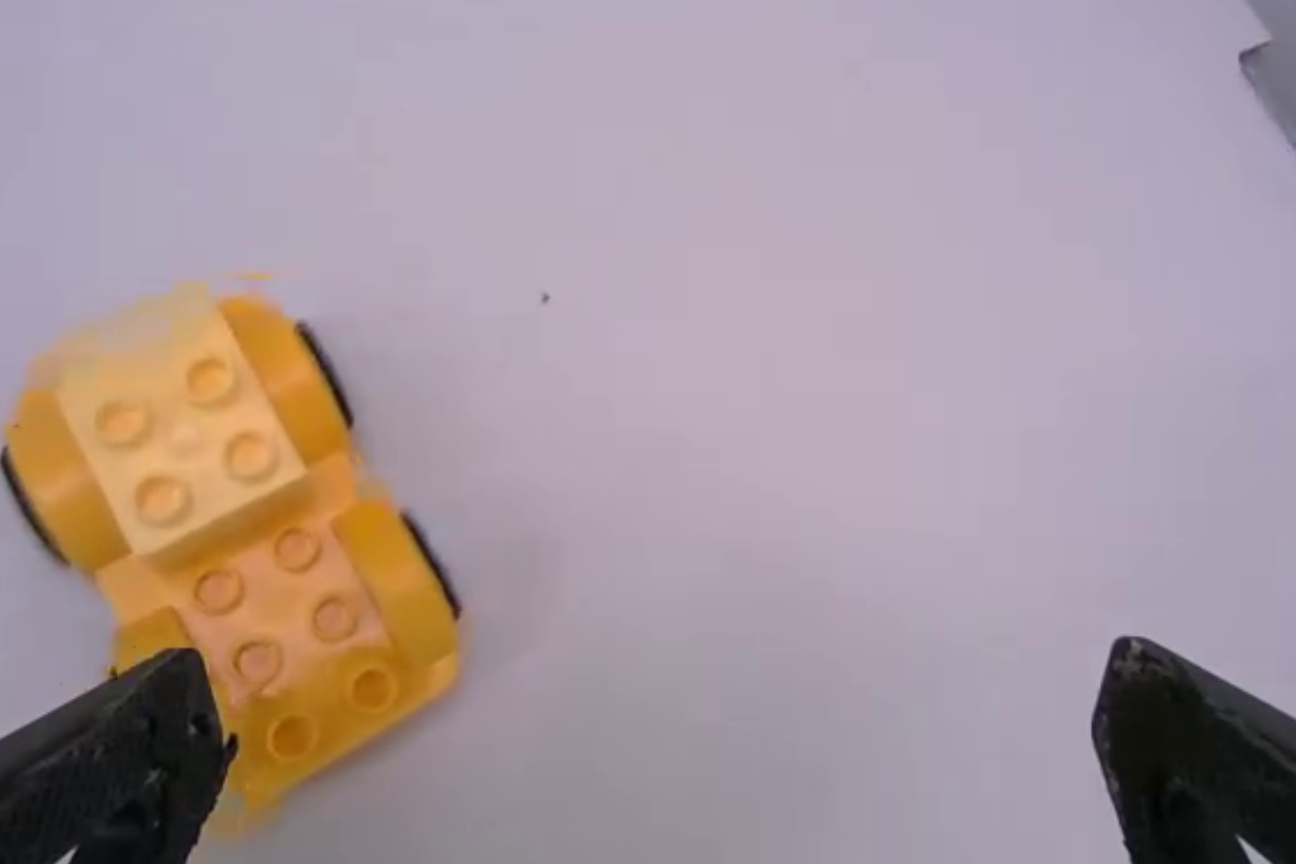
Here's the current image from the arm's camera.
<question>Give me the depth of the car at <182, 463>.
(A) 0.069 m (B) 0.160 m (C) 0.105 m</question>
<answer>(B) 0.160 m</answer>
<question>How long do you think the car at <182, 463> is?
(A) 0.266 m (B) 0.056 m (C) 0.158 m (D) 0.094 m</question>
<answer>(D) 0.094 m</answer>
